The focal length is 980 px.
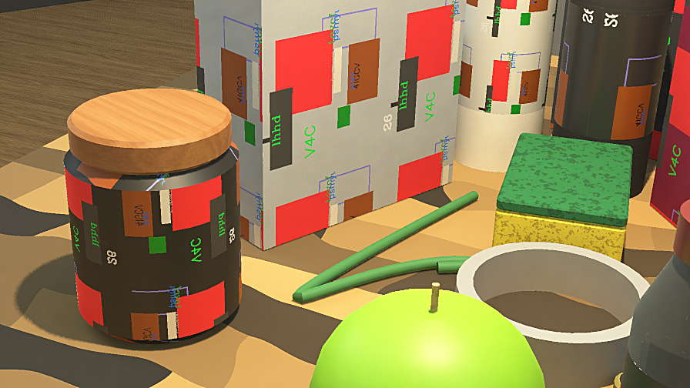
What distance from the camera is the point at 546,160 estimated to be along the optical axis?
0.553 meters

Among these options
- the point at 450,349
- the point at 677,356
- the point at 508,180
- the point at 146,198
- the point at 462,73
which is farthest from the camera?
the point at 462,73

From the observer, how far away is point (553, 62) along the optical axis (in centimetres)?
85.5

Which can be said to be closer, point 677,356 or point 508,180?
point 677,356

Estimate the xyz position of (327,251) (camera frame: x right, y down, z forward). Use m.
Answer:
(-0.009, 0.031, 0.531)

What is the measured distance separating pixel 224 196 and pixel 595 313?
7.53 inches

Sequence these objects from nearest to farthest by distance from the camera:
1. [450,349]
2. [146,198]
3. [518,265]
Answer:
[450,349] < [146,198] < [518,265]

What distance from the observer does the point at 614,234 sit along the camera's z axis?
1.620 feet

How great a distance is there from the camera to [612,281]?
1.558 ft

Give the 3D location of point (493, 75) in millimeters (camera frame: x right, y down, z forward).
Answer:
(92, -73, 608)

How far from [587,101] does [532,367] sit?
0.932 ft

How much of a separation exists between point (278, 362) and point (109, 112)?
134 millimetres

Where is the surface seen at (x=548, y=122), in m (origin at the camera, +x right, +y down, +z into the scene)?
(0.149, -0.052, 0.720)

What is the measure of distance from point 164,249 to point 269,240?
0.115 metres

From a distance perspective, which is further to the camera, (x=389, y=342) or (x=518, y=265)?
(x=518, y=265)

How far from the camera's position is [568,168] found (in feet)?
1.780

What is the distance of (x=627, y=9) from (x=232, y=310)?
0.278m

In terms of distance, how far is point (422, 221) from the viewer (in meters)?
0.555

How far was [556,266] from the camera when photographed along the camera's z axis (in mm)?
491

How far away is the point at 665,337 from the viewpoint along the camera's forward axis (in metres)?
0.298

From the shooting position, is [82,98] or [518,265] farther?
[82,98]

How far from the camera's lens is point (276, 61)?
48.9 cm

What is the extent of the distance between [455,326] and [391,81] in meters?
0.249
